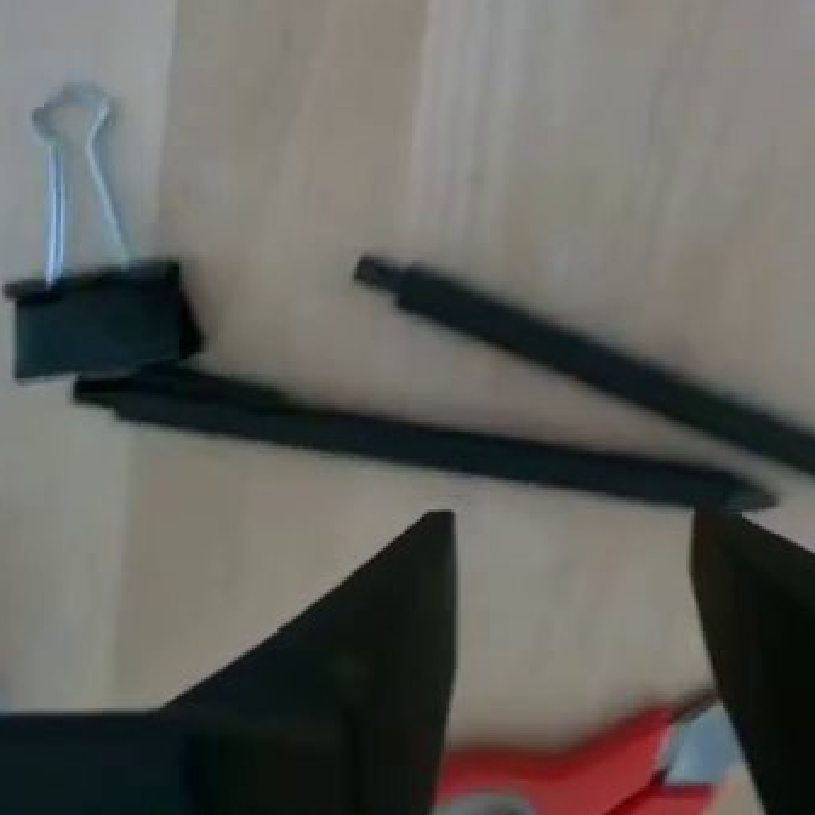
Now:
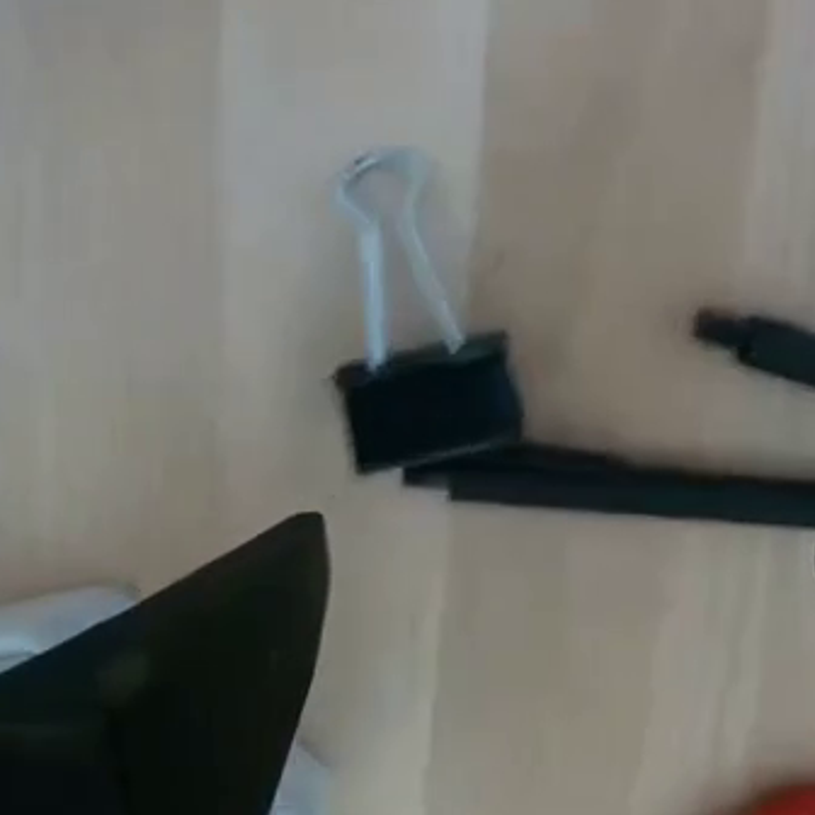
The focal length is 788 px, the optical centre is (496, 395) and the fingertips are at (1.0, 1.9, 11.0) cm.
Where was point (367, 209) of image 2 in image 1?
[55, 137]
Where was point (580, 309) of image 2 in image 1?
[260, 246]
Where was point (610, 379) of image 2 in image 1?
[284, 316]
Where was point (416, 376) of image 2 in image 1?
[80, 291]
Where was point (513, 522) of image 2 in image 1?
[186, 447]
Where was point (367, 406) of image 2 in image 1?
[31, 318]
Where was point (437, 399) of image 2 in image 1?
[100, 316]
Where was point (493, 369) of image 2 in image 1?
[160, 294]
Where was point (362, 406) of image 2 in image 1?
[26, 317]
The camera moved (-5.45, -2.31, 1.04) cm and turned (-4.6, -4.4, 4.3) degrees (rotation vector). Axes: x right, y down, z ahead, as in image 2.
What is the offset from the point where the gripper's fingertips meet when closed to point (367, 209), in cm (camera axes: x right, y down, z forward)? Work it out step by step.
Match in image 1: (55, 137)
Lens distortion: small
With the camera's turn undone = (55, 137) rotated by (4.6, 4.4, -4.3) degrees = (101, 109)
Parallax in x = 101 - 367 = -266 px
Pixels from centre = 101 - 496 = -395 px
Depth = (focal length * move right - pixels from centre * move ahead) / parallax = (788 * (-5.45) - (-395) * 1.04) / (-266) = (-4294.6 - (-410.8)) / (-266) = -3883.8 / (-266) = 14.6 cm
Right of the camera = (x - centre x) * depth / focal length = (367 - 496) * 14.6 / 788 = -2.4 cm
Down from the camera = (y - centre y) * depth / focal length = (209 - 395) * 14.6 / 788 = -3.4 cm
From the fingertips = (right, down, depth) - fingertips = (-2.4, -3.4, 14.6) - (1.0, 1.9, 11.0) = (-3.4, -5.3, 3.6) cm
Would closing now pinch that exact spot? no
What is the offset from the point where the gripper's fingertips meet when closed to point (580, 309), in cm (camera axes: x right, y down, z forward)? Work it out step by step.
Match in image 1: (260, 246)
Lens distortion: small
With the camera's turn undone = (260, 246) rotated by (4.6, 4.4, -4.3) degrees = (308, 199)
Parallax in x = 308 - 580 = -272 px
Pixels from centre = 308 - 496 = -188 px
Depth = (focal length * move right - pixels from centre * move ahead) / parallax = (788 * (-5.45) - (-188) * 1.04) / (-272) = (-4294.6 - (-195.52)) / (-272) = -4099.08 / (-272) = 15.1 cm
Right of the camera = (x - centre x) * depth / focal length = (580 - 496) * 15.1 / 788 = 1.6 cm
Down from the camera = (y - centre y) * depth / focal length = (309 - 395) * 15.1 / 788 = -1.6 cm
From the fingertips = (right, down, depth) - fingertips = (1.6, -1.6, 15.1) - (1.0, 1.9, 11.0) = (0.6, -3.5, 4.1) cm
Would closing now pinch that exact spot? no
